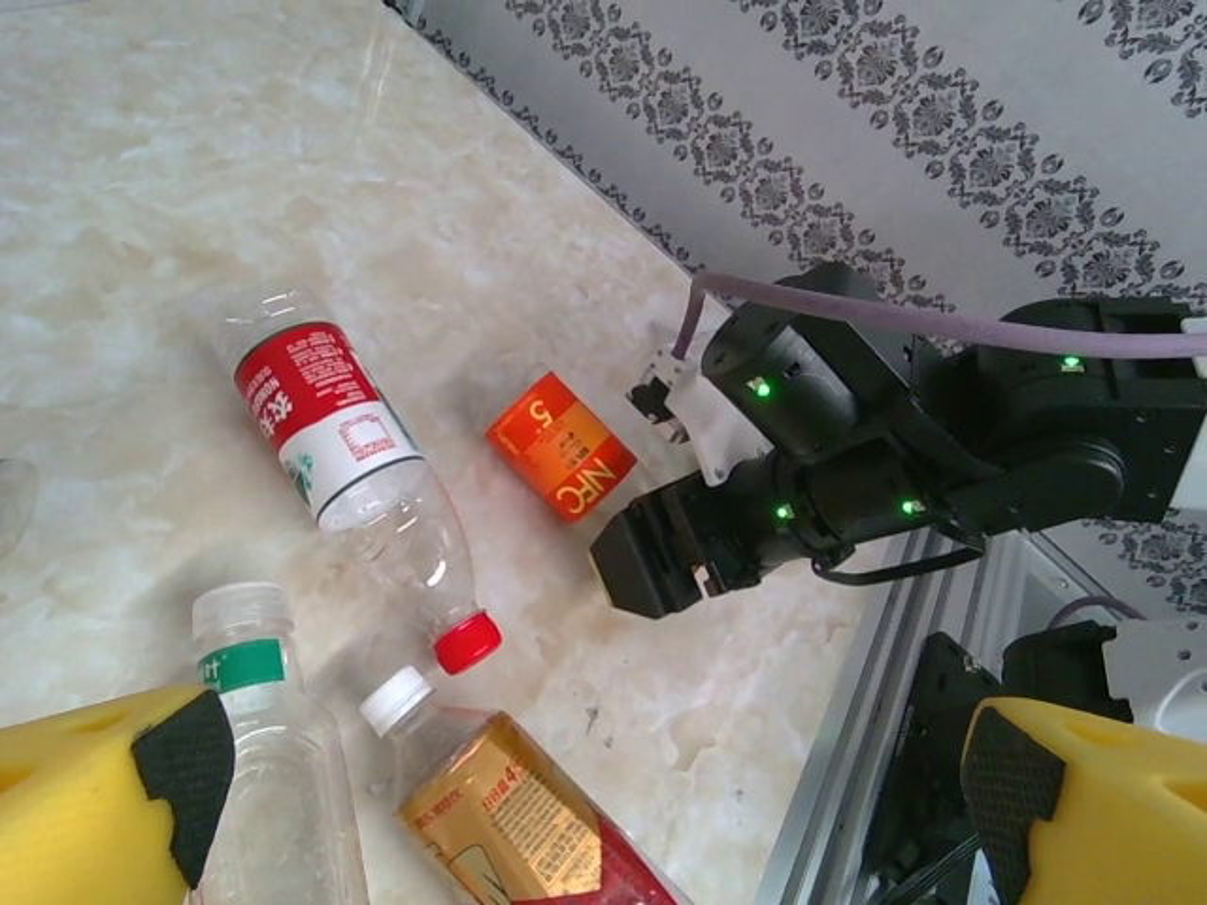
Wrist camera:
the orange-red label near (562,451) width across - 0.073 metres.
